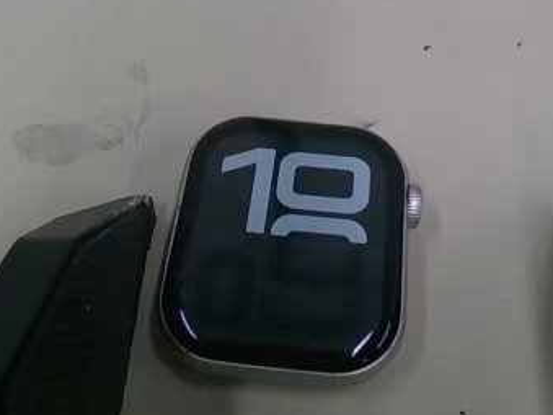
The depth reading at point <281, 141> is 101 millimeters.
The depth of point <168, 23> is 120 millimeters.
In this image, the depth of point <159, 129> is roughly 109 millimeters.
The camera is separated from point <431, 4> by 123 millimeters.
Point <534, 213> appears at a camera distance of 102 millimeters.
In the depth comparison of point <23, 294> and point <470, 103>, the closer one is point <23, 294>.
